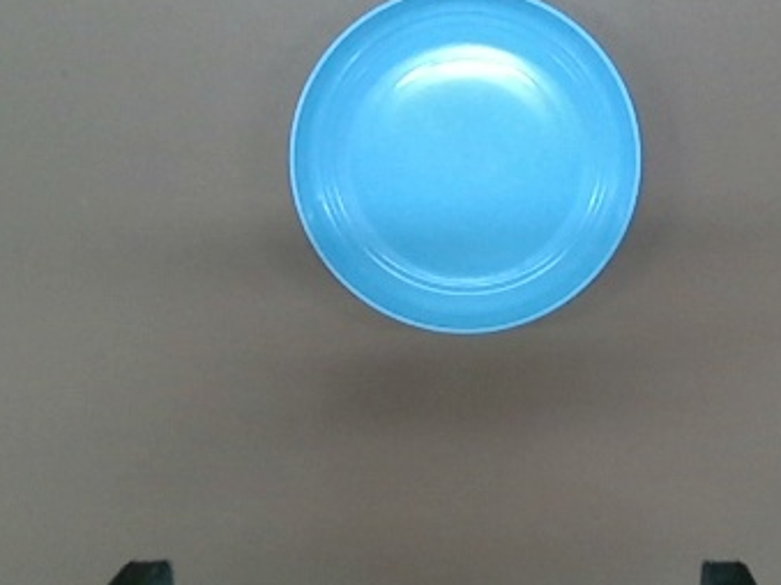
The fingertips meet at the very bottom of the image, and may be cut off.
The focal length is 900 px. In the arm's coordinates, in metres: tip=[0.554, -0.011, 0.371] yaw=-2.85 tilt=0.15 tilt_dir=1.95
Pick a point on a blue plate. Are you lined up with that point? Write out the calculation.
Blue plate: at (466, 153)
Spot straight below the gripper: (468, 200)
Error right in the image ≈ 0.000 m
Error up in the image ≈ 0.027 m
Image right, in the arm's axes = (cos(yaw), sin(yaw)) = (cos(-2.85), sin(-2.85)) = (-0.958, -0.287)
Image up, in the arm's axes = (-sin(yaw), cos(yaw)) = (0.287, -0.958)
Move = error right · image right + error up · image up = 0.000 · (-0.958, -0.287) + 0.027 · (0.287, -0.958) = (0.008, -0.026) m
Goal = tip + move = (0.554, -0.011) + (0.008, -0.026) = (0.562, -0.037) m
Length of the move = √(0.008² + (-0.026)²) = 0.027 m
Lined up (within 0.02 m)? 0.027 ≥ 0.02, so no
